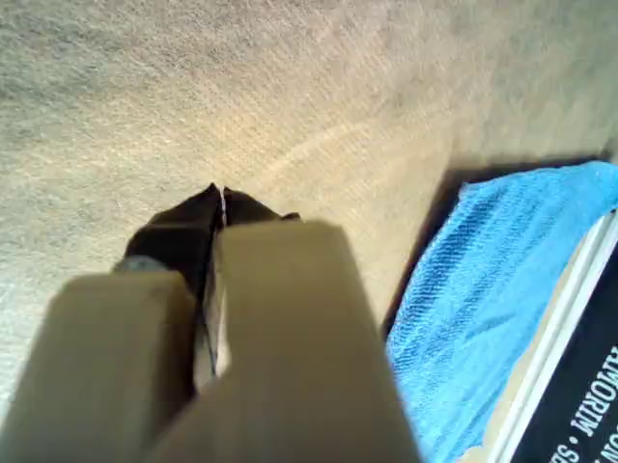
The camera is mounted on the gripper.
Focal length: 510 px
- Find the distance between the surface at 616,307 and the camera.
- About 0.576 m.
